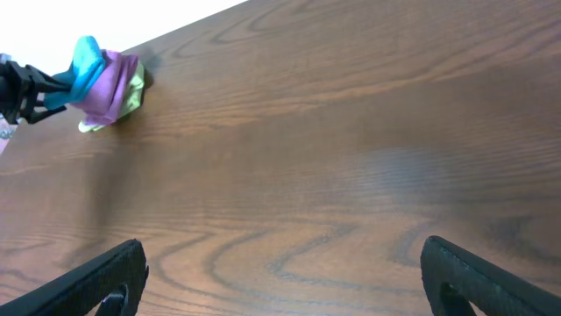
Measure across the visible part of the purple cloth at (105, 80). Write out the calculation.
Actual span ≈ 16.4 cm
Endpoints: (90, 123), (116, 52)
Span in pixels = √((116 - 90)² + (123 - 52)²) = 76 px
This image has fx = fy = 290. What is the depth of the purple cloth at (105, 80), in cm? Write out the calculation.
Distance = focal length × actual span / span in pixels = 290 × 16.4 / 76 = 62.6 cm
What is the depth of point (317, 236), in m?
0.33
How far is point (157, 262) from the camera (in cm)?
41.0
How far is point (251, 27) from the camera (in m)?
0.59
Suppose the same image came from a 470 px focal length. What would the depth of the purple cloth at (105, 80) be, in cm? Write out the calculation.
Distance = focal length × actual span / span in pixels = 470 × 16.4 / 76 = 101.4 cm
